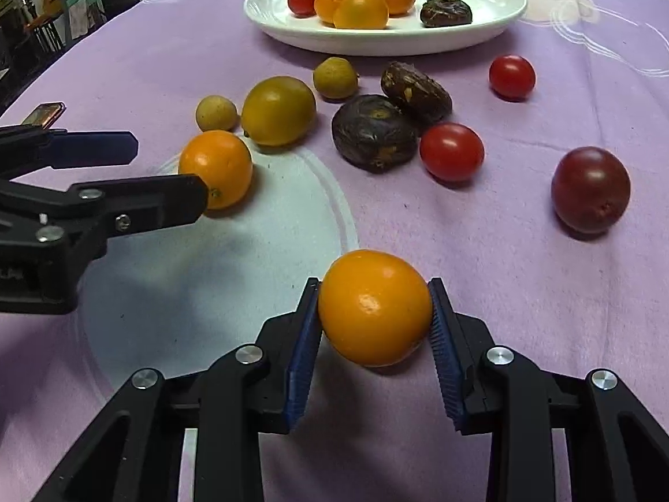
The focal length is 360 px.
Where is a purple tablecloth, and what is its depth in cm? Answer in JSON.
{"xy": [633, 296], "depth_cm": 12.2}
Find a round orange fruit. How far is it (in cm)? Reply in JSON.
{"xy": [375, 306], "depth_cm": 9.7}
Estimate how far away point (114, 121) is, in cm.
22.8
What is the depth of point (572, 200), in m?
0.14
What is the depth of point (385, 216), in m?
0.16
